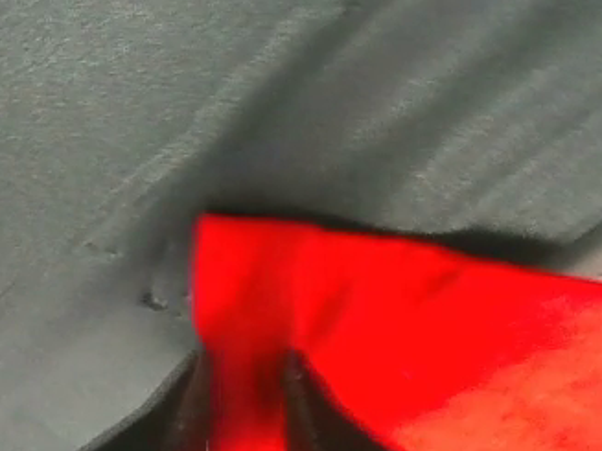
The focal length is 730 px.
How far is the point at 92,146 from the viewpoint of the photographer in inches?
5.07

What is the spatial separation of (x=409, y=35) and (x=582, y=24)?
2.7 cm

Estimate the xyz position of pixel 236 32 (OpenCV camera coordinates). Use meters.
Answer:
(-0.011, -0.031, 0.120)

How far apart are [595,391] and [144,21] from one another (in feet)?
0.356

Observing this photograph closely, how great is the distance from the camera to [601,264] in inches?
5.35

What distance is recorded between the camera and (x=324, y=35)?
0.393ft

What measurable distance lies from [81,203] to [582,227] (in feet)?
0.300

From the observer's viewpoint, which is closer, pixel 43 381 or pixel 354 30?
pixel 354 30

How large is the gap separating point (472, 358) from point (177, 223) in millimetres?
61

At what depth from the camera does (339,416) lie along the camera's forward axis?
0.102m

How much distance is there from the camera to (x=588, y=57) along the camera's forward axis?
0.120 meters

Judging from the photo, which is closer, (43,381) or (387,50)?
(387,50)

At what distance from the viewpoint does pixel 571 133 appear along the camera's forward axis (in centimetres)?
12.6

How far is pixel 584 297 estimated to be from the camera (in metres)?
0.135

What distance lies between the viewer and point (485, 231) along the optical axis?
13.4 centimetres

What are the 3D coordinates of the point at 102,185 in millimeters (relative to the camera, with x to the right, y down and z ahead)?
(-37, -7, 132)

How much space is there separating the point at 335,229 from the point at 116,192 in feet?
0.134

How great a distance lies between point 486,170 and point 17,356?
0.102 m

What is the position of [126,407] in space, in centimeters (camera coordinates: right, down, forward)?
(-3.9, 4.0, 15.5)

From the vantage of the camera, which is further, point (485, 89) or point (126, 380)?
point (126, 380)

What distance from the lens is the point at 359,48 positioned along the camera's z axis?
12.1 centimetres
